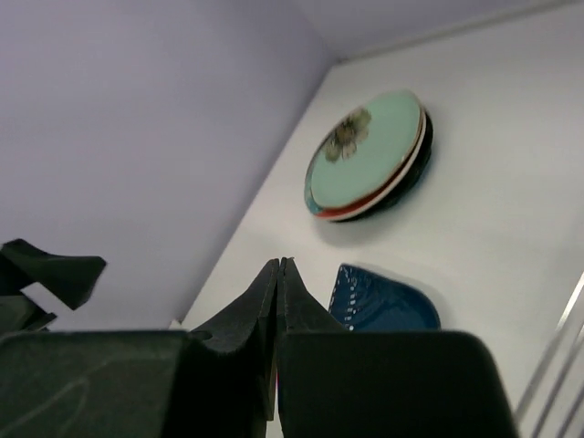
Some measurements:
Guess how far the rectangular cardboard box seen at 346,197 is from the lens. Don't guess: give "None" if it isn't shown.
None
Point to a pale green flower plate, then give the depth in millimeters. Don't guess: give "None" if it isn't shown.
365,160, 526 mm
